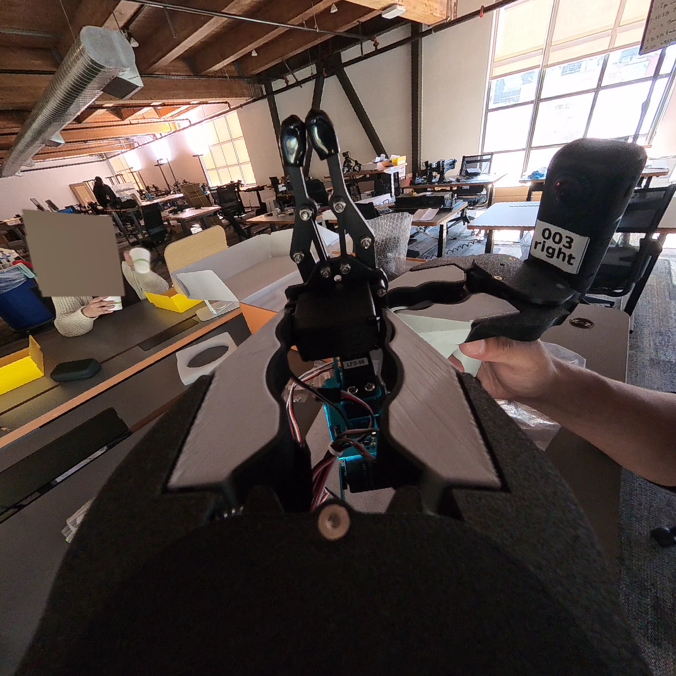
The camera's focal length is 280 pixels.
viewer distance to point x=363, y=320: 5.1 in.
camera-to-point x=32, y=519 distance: 14.4 in.
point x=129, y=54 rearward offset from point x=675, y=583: 86.0 in.
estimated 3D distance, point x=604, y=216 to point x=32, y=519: 26.0 in.
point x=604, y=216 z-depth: 6.6 in.
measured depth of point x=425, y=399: 3.3 in.
